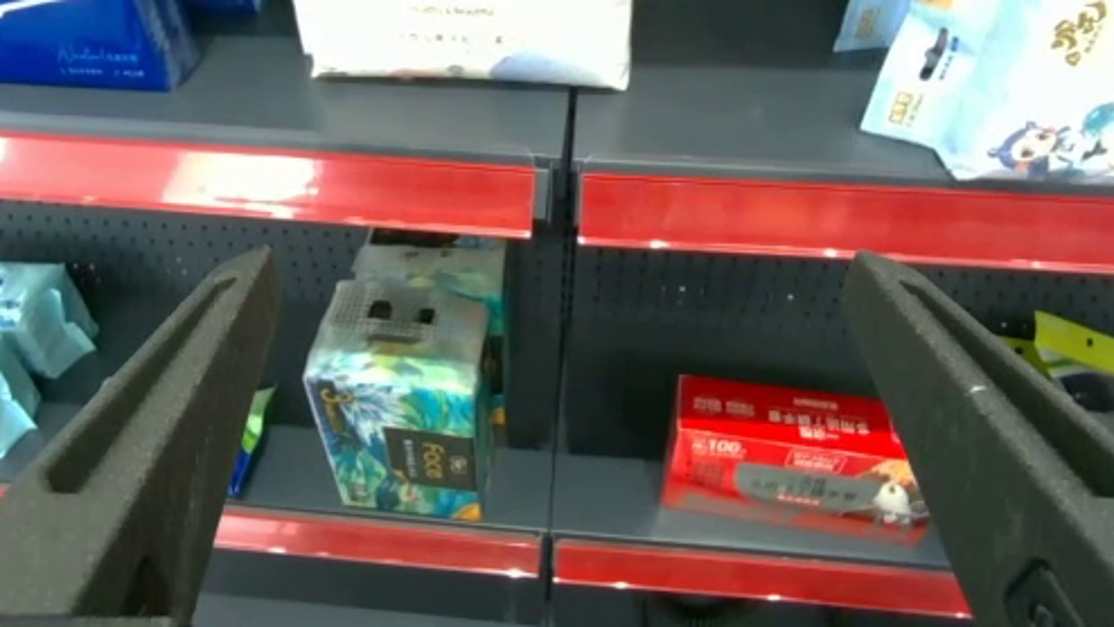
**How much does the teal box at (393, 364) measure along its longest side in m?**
Approximately 0.204 meters

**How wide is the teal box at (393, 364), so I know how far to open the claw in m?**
Approximately 0.134 meters

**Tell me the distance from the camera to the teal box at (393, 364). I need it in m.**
Approximately 0.568 meters

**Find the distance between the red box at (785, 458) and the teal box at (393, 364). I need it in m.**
Approximately 0.338 meters

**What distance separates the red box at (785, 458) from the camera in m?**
Approximately 0.630 meters

